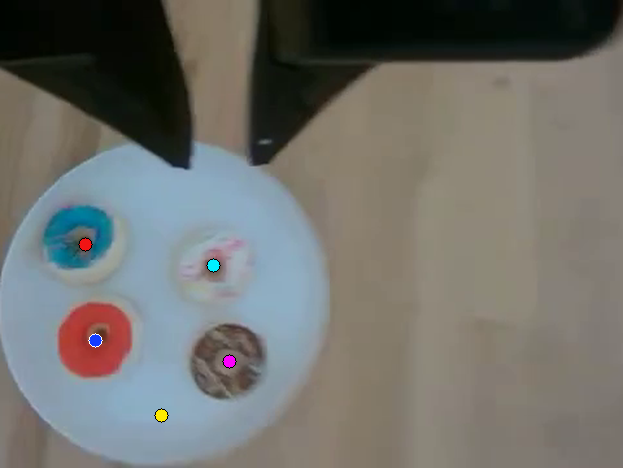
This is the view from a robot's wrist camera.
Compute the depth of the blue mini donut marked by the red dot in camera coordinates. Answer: About 0.260 meters from the camera.
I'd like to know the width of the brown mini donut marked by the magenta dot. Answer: Probably around 0.045 meters.
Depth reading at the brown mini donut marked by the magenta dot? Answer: I'd estimate 0.259 meters.
